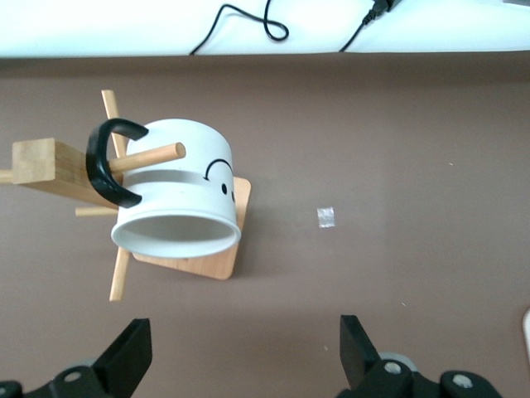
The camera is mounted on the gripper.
Q: How big is the gap between the gripper tips and the small white scrap seen at (326, 215) in cm? Tell me briefly.
A: Something like 35.9 cm.
